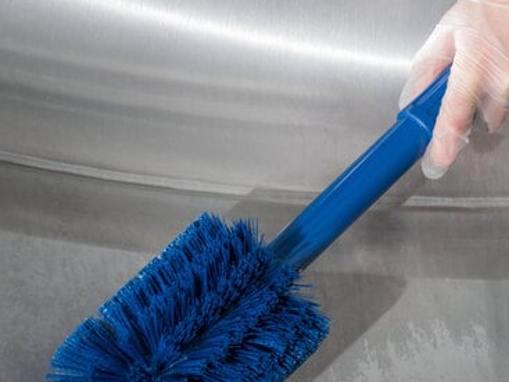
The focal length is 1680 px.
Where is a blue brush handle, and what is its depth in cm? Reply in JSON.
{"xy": [362, 181], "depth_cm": 107.6}
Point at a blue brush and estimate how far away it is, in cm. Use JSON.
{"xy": [210, 328], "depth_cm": 102.7}
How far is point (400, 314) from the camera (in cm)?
110.8
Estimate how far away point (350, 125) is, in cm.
120.3
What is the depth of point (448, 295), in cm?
111.9
